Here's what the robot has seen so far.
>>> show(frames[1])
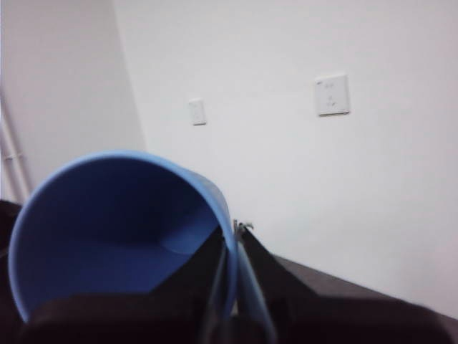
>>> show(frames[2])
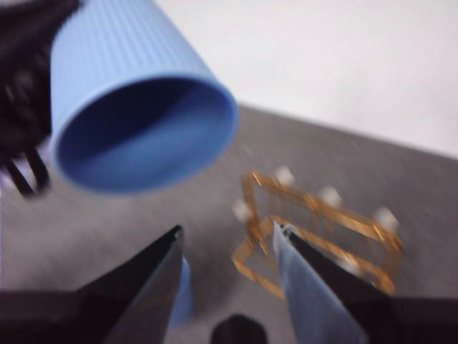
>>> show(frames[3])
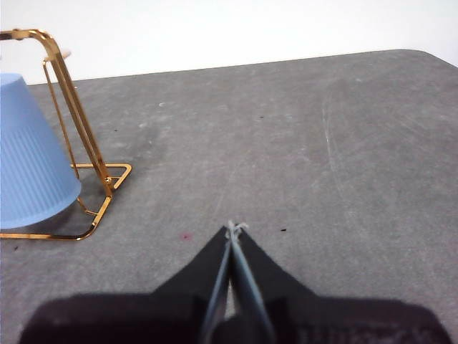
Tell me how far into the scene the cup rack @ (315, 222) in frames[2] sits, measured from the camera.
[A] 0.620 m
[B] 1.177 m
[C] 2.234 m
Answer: [A] 0.620 m
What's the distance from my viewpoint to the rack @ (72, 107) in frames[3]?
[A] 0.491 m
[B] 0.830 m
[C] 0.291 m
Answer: [C] 0.291 m
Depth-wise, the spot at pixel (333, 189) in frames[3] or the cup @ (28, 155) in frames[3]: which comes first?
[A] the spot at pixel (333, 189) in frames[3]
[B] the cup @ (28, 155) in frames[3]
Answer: [B] the cup @ (28, 155) in frames[3]
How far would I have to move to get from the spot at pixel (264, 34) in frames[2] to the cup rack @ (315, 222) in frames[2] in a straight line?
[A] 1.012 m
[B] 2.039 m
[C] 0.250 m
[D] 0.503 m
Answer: [D] 0.503 m
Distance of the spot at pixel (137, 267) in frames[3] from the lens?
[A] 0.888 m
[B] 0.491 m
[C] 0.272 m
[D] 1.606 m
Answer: [C] 0.272 m
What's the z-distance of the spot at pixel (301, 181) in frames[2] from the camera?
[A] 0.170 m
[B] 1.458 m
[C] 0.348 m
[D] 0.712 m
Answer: [D] 0.712 m
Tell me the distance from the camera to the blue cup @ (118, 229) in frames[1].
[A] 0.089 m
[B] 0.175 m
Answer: [B] 0.175 m
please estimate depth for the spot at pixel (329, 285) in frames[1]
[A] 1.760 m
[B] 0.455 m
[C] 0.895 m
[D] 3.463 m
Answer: [C] 0.895 m
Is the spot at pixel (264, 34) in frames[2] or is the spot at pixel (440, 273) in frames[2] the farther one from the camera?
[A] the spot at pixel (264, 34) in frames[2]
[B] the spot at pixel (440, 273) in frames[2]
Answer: [A] the spot at pixel (264, 34) in frames[2]
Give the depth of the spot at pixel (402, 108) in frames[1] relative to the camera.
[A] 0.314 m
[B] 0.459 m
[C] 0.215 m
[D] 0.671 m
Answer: [D] 0.671 m
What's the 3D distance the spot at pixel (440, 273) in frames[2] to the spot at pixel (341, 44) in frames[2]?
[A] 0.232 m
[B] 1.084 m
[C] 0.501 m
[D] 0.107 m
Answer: [C] 0.501 m
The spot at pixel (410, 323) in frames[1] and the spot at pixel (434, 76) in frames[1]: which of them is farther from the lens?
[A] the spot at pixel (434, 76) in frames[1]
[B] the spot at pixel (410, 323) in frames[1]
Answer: [A] the spot at pixel (434, 76) in frames[1]
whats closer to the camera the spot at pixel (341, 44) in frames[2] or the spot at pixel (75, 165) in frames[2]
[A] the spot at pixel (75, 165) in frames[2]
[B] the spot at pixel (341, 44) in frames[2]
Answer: [A] the spot at pixel (75, 165) in frames[2]
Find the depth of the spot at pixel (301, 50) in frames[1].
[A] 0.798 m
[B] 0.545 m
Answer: [A] 0.798 m
